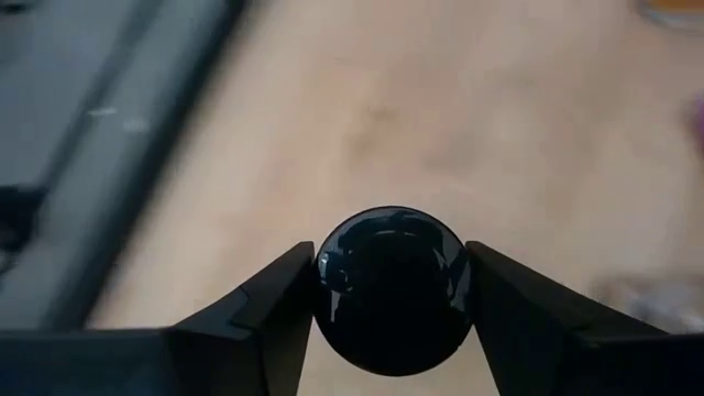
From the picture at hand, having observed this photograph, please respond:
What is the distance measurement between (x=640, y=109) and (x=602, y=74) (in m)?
0.031

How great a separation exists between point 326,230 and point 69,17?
0.995ft

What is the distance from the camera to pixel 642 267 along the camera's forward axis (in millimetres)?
193

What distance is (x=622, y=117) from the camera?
8.33 inches

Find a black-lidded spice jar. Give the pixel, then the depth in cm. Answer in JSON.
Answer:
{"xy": [393, 288], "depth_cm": 8.9}

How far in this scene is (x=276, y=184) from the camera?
23.9 cm

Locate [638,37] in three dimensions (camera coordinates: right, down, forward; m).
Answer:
(0.177, -0.102, 0.220)

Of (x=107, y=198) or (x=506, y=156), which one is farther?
(x=107, y=198)

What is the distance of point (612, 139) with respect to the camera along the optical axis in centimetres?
21.0

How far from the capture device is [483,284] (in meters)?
0.089

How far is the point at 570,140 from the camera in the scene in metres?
0.214

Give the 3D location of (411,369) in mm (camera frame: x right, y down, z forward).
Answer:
(14, 42, 89)

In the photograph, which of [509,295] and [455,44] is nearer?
[509,295]

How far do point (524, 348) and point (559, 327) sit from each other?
0.046ft

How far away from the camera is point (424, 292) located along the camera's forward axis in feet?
0.289

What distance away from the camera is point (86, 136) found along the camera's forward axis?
0.279 meters

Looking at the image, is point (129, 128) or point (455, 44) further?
point (129, 128)

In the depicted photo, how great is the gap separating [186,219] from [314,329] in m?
0.115
